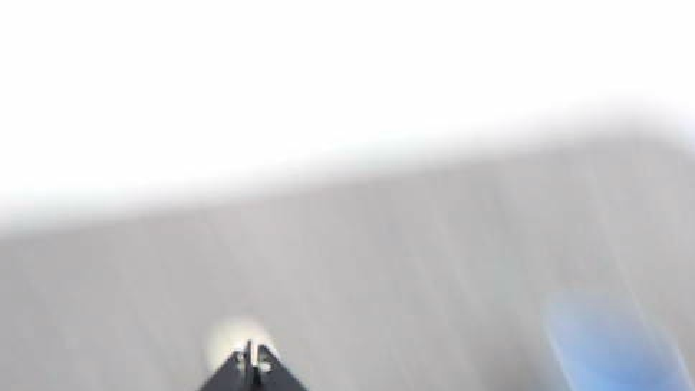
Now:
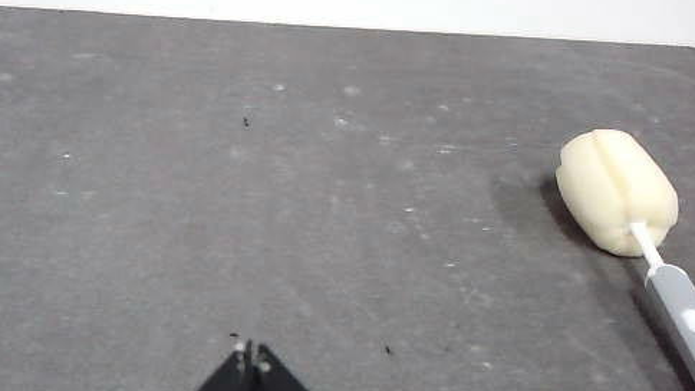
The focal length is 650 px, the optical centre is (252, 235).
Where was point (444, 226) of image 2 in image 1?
out of view
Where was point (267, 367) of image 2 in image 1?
on the gripper
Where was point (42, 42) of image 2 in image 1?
out of view
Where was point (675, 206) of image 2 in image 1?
out of view
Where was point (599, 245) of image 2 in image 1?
out of view
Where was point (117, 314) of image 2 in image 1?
out of view
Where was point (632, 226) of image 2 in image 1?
out of view
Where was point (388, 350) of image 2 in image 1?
out of view
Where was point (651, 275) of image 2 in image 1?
out of view
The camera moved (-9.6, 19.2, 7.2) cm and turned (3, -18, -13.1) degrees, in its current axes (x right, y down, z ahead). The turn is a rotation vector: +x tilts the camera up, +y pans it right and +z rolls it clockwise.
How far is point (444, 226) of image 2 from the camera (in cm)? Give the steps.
In image 1: out of view, so can't triangulate
Depth by eye ≈ 40.1 cm
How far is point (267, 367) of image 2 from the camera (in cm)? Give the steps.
In image 1: it moves with the camera, so can't triangulate
Depth by eye ≈ 11.8 cm
